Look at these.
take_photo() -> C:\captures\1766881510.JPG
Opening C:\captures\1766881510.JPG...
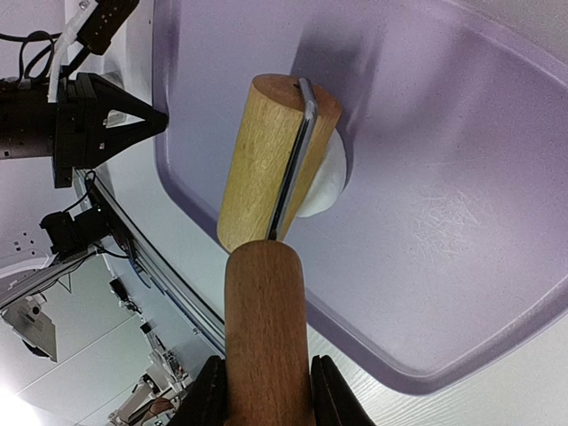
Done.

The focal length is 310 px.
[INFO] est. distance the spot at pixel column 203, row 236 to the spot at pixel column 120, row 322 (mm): 1766
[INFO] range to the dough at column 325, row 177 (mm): 141
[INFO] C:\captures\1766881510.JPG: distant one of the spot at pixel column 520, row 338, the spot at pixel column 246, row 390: spot at pixel column 520, row 338
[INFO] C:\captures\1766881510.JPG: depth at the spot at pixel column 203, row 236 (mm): 273
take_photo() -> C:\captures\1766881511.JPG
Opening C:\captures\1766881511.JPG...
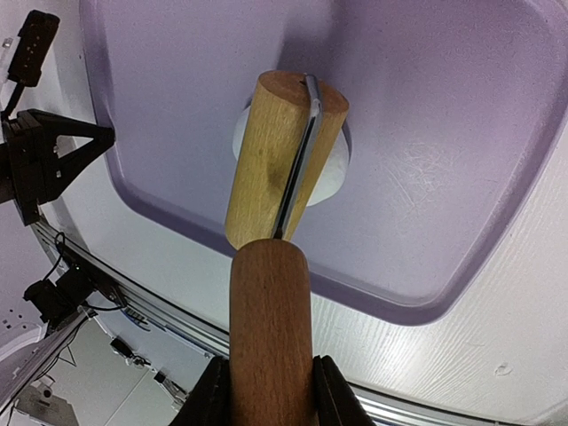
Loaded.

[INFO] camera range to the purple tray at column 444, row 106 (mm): 122
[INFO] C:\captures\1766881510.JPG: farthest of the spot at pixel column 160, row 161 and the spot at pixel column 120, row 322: spot at pixel column 120, row 322
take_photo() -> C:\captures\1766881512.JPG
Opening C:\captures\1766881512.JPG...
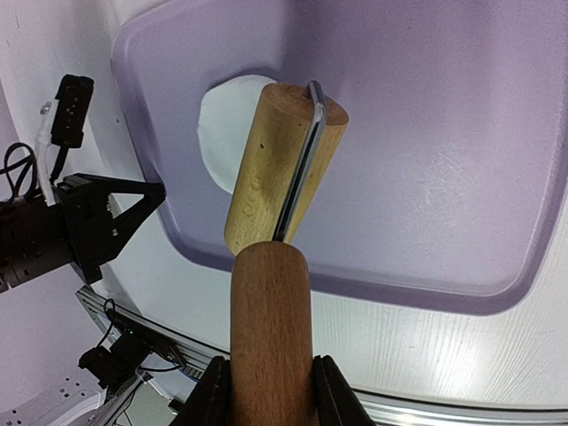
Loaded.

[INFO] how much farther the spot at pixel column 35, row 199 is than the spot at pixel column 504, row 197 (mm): 33
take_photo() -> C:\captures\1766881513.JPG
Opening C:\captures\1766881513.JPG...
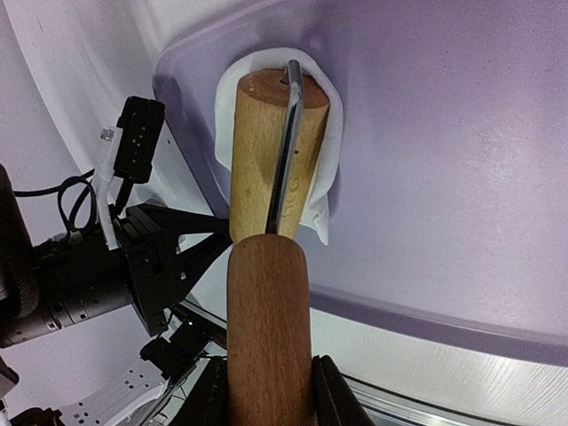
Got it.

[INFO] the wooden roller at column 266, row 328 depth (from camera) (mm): 80
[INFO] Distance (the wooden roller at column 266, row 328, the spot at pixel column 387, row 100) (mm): 86
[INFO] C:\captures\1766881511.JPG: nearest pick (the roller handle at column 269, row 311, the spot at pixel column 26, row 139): roller handle at column 269, row 311
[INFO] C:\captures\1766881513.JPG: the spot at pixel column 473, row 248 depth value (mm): 120
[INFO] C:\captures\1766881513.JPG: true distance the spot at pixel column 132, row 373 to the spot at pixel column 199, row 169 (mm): 405
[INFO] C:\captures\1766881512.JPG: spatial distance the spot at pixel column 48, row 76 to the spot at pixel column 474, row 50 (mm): 405
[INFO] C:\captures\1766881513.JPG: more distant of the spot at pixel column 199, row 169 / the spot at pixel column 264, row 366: spot at pixel column 199, row 169
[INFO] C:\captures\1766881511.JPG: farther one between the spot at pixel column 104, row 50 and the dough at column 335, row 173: spot at pixel column 104, row 50
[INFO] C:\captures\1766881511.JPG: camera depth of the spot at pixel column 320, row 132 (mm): 115
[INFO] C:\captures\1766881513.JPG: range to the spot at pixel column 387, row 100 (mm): 100
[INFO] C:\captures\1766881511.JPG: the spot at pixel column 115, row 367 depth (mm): 1367
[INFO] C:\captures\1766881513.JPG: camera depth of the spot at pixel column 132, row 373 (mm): 417
